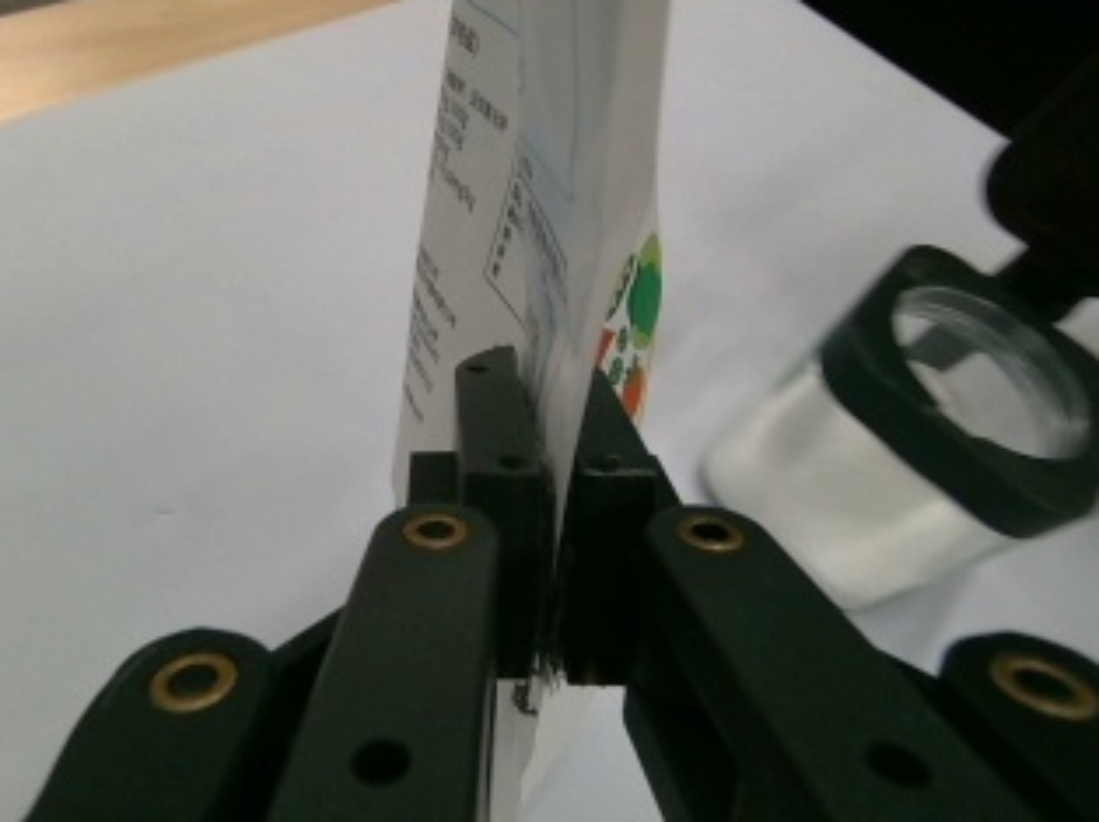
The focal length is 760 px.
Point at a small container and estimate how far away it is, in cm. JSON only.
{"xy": [918, 452], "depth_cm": 19.0}
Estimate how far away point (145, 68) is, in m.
0.336
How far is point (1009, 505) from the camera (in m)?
0.182
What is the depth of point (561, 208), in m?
0.082
